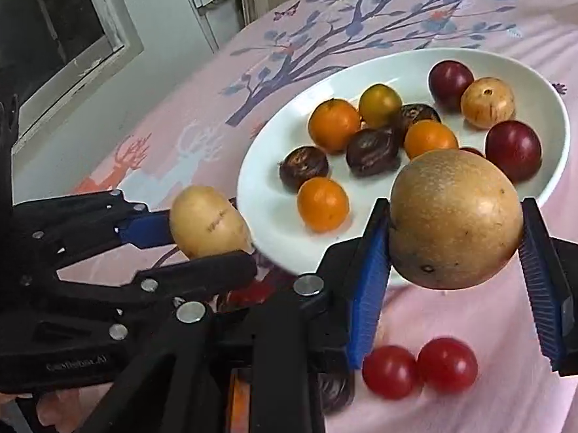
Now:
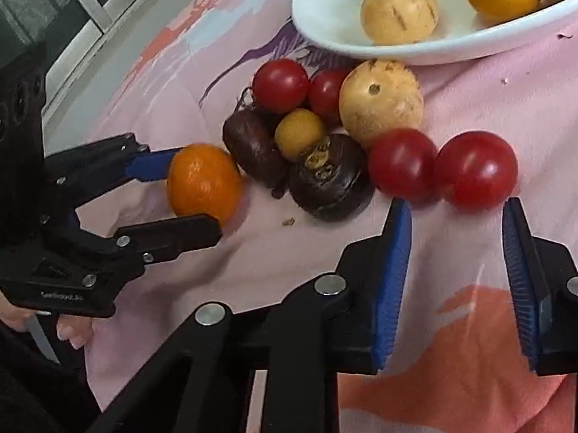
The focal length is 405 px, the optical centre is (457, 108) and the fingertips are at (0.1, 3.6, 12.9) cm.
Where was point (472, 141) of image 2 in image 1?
[441, 345]
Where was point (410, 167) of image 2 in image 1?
[398, 374]
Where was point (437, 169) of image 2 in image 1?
[419, 371]
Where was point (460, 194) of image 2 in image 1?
[440, 384]
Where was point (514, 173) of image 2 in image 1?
[476, 365]
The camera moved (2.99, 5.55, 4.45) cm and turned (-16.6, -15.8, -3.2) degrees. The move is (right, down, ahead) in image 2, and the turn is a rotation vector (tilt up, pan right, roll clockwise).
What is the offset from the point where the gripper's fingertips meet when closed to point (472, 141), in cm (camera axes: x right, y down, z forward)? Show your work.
Same point in image 1: (441, 345)
Lens distortion: too large to triangulate
Depth by eye ≈ 14.3 cm
Right of the camera = (x - centre x) · depth / focal length = (472 - 457) · 14.3 / 405 = 0.5 cm
Down from the camera = (y - centre y) · depth / focal length = (141 - 108) · 14.3 / 405 = 1.2 cm
From the fingertips = (right, down, depth) - fingertips = (0.5, 1.2, 14.3) - (0.1, 3.6, 12.9) = (0.4, -2.4, 1.4) cm
Between the fingers? no
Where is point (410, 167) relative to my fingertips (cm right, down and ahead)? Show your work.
Same point in image 1: (398, 374)
Lens distortion: too large to triangulate
Depth by eye ≈ 15.0 cm
Right of the camera = (x - centre x) · depth / focal length = (410 - 457) · 15.0 / 405 = -1.7 cm
Down from the camera = (y - centre y) · depth / focal length = (167 - 108) · 15.0 / 405 = 2.2 cm
From the fingertips = (right, down, depth) - fingertips = (-1.7, 2.2, 15.0) - (0.1, 3.6, 12.9) = (-1.8, -1.4, 2.1) cm
Between the fingers? no
